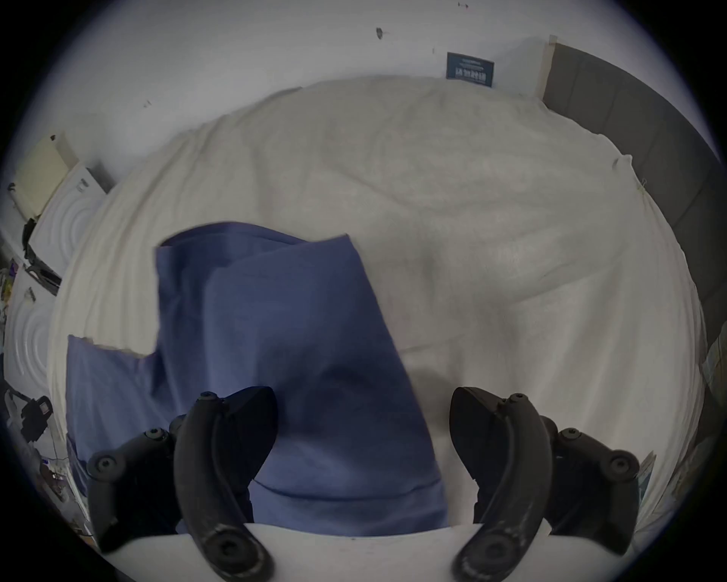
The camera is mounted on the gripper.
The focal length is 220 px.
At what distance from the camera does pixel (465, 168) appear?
approx. 16.4 centimeters
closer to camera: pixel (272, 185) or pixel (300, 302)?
pixel (300, 302)
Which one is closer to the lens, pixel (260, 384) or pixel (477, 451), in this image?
pixel (477, 451)
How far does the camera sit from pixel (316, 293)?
approx. 12.5 centimeters
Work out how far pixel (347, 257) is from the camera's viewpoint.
approx. 13.0 centimeters
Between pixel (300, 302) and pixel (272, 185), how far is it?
approx. 13.1 centimeters
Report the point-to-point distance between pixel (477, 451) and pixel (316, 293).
approx. 11.5 centimeters
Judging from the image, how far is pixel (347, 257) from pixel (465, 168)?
approx. 14.4 centimeters
